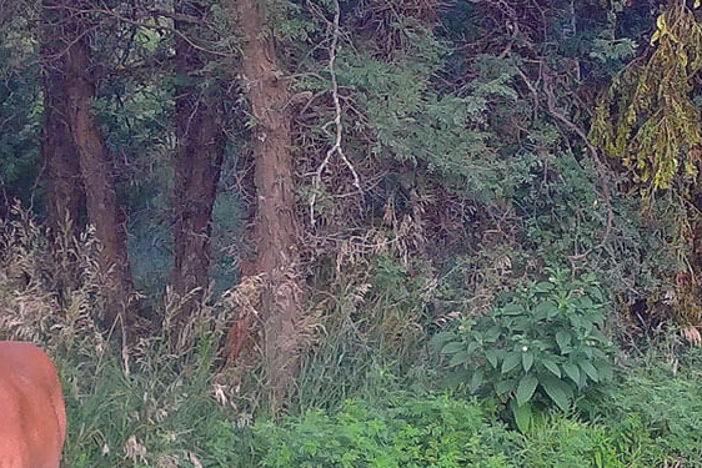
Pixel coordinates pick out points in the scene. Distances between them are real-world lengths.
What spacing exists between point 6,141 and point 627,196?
645 cm

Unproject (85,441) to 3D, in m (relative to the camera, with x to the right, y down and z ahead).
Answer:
(-1.35, 1.05, 6.76)

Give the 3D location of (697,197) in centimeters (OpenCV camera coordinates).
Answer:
(230, -23, 925)

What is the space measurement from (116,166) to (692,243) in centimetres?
512

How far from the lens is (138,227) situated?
533 inches

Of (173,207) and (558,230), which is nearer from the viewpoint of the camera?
(558,230)

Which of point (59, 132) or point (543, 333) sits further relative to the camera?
point (59, 132)

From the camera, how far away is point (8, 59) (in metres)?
10.2

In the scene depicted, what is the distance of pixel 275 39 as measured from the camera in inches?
333

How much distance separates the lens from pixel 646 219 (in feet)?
29.8

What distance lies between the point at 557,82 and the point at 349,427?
3.74m

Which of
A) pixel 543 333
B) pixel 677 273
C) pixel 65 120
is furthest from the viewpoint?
pixel 65 120

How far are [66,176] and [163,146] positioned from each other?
3.11 ft

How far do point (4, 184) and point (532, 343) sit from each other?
24.0ft

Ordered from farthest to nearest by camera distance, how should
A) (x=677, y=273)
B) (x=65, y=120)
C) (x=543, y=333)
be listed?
1. (x=65, y=120)
2. (x=677, y=273)
3. (x=543, y=333)

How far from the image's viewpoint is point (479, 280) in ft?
28.9

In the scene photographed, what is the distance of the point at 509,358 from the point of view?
7368 mm

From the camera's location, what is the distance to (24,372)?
5.45 m

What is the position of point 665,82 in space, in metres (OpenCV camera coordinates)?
(2.00, -0.96, 8.95)

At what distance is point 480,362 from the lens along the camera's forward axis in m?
7.54

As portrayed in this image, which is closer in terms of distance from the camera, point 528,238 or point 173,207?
point 528,238

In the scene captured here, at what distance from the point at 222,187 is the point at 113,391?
3.41 meters

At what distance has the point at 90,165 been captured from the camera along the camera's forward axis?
1086cm
